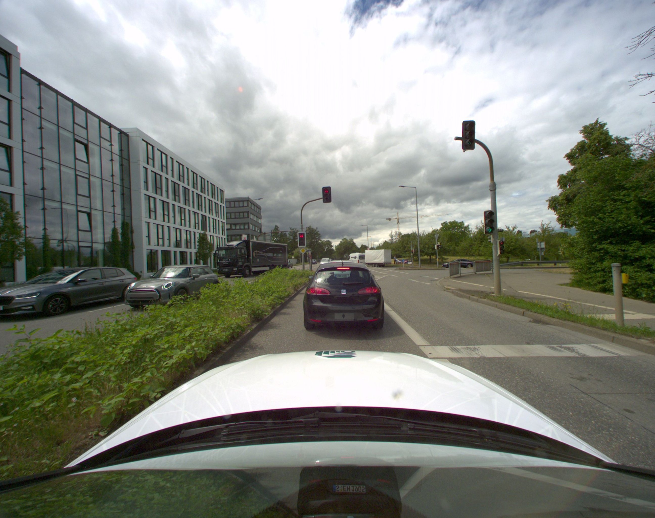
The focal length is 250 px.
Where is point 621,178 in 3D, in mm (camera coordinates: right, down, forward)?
(10543, -2826, 8924)

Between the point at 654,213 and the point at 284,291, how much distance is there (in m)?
13.0

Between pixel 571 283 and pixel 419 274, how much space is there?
10.6 meters

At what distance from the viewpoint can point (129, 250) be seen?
30033mm

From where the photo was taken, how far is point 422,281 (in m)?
15.8

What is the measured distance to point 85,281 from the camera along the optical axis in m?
8.48

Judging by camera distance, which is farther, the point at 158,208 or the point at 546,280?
the point at 158,208

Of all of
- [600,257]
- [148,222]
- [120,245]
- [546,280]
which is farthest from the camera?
[148,222]

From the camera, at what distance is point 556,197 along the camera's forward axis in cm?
1964

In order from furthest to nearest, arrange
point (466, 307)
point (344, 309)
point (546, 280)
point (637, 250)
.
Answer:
1. point (546, 280)
2. point (637, 250)
3. point (466, 307)
4. point (344, 309)

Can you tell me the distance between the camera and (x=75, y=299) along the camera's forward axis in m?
8.11

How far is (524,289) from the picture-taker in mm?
10808

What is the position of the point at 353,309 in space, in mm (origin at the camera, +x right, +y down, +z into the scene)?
(410, 989, 4719)

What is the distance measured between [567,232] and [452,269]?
6.15m

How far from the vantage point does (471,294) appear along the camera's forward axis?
8900 millimetres

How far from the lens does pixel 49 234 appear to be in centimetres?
2136

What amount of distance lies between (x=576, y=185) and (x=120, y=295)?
2159 cm

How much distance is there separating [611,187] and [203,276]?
55.7ft

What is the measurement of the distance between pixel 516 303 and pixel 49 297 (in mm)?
13702

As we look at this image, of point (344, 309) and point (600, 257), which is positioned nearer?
point (344, 309)

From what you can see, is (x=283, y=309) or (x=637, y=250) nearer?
(x=283, y=309)

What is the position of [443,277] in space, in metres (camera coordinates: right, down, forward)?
(7.63, 1.37, 16.80)

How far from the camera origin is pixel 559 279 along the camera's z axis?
555 inches
